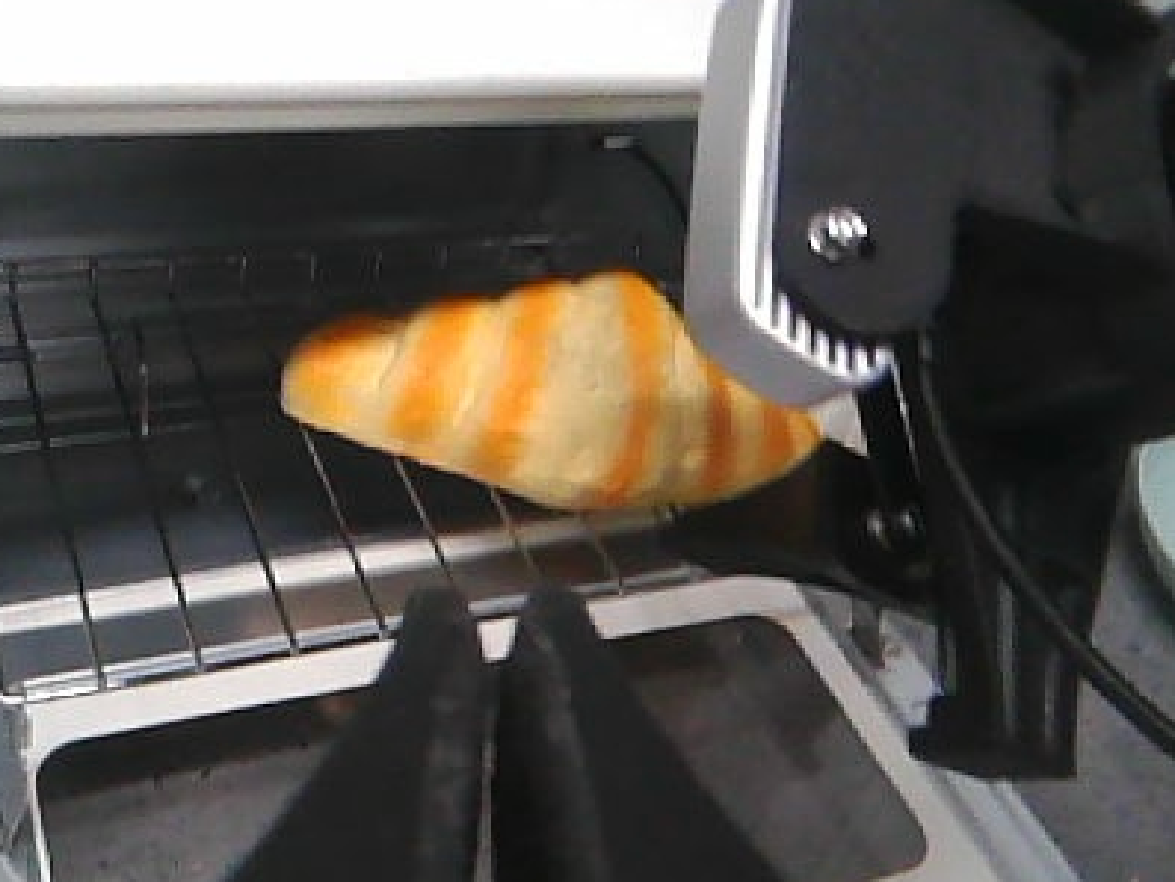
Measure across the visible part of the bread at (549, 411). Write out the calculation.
True size ≈ 6.3 cm
Edge pixels: (545, 281), (553, 506)
Size in the image = sqrt((553 - 545)^2 + (506 - 281)^2) = 225 px
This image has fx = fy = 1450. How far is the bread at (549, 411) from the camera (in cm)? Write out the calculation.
Distance from the camera = focal length * true size / size in the image = 1450 * 6.3 / 225 = 40.6 cm
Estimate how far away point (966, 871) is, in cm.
38.3
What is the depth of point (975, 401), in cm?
22.8
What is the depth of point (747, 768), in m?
0.433
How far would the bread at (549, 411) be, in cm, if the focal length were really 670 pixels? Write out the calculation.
Distance from the camera = focal length * true size / size in the image = 670 * 6.3 / 225 = 18.8 cm
